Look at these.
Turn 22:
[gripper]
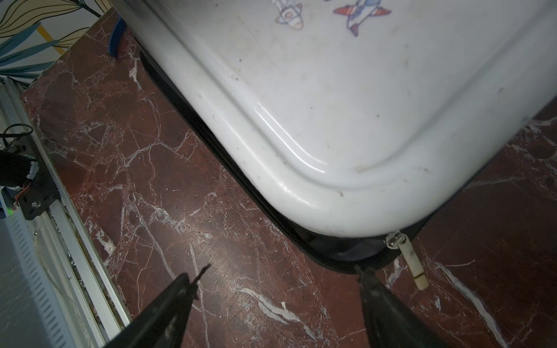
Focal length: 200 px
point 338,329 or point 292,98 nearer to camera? Point 292,98.
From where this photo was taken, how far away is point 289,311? Roughly 27.4 centimetres.
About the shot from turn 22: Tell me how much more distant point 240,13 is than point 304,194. Roughly 3.2 centimetres.
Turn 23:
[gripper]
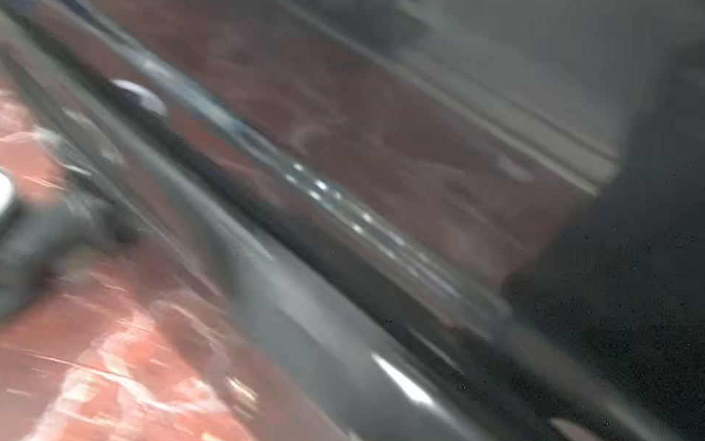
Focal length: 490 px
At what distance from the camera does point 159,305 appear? Roughly 24.1 centimetres.
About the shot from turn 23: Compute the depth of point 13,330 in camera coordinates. Roughly 22.8 centimetres.
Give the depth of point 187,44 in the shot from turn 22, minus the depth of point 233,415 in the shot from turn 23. -8.6 centimetres.
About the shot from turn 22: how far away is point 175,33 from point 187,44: Roughly 1.4 centimetres.
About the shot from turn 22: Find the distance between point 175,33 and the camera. Roughly 12.8 centimetres.
